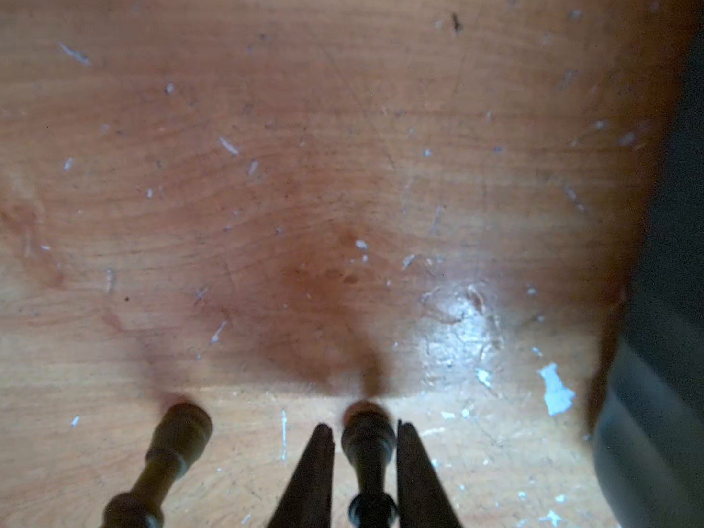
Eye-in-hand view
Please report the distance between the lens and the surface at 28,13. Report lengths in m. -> 0.074 m.
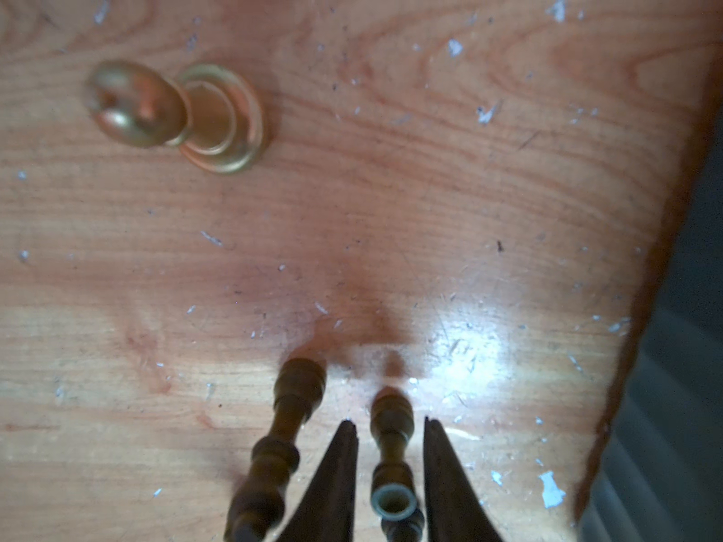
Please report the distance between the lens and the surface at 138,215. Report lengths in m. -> 0.097 m.
